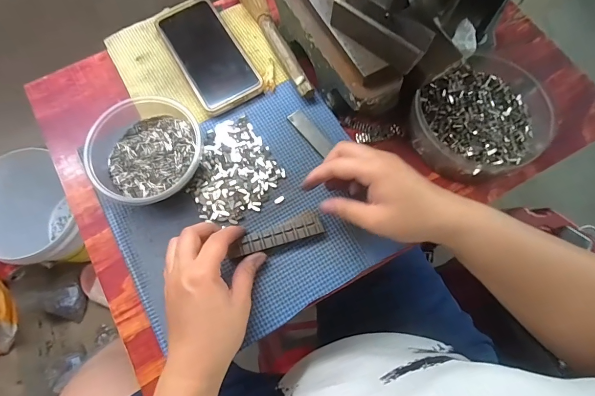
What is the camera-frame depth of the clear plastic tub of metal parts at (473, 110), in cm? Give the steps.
Edges: (408, 118), (555, 118)
True span across the line of sight ≈ 15.7 cm
Apparent span = 555 − 408 = 147 px
Focal length ≈ 340 px
Depth = focal length × true span ÷ apparent span = 340 × 15.7 ÷ 147 = 36.3 cm
